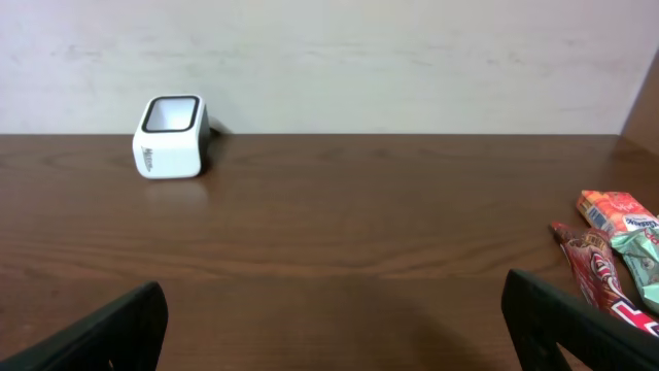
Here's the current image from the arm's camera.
How far ahead, along the approach direction, is the white barcode scanner from the gripper fingers?
Options: 19 centimeters | 37 centimeters
37 centimeters
I need the approach-axis distance from the fingertips to the mint-green plastic wipes packet.
Options: 21 centimeters | 14 centimeters | 47 centimeters | 31 centimeters
21 centimeters
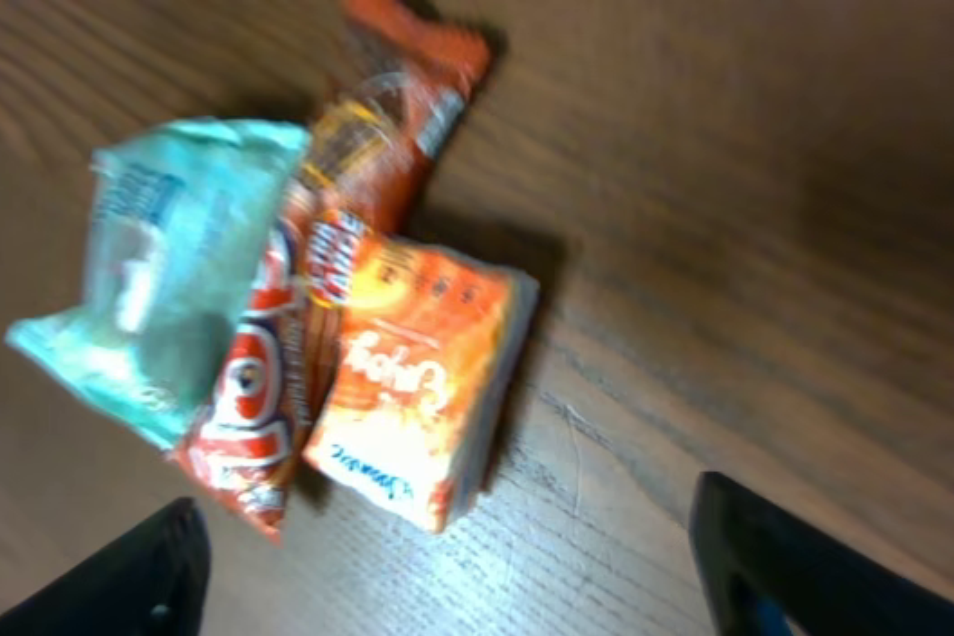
How far ahead, along the approach direction, is the mint-green plastic wipes packet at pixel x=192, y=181 from the gripper fingers?
Options: 22 centimeters | 6 centimeters | 43 centimeters | 11 centimeters
11 centimeters
